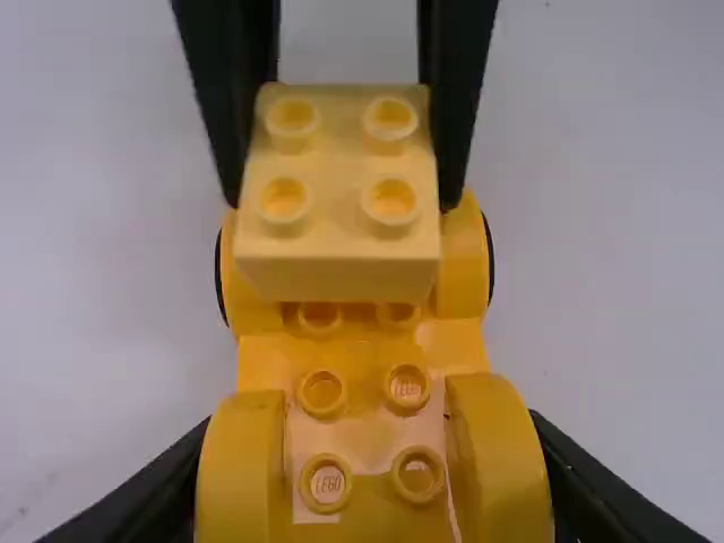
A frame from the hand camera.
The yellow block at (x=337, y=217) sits 0.050 metres from the gripper's fingertips.
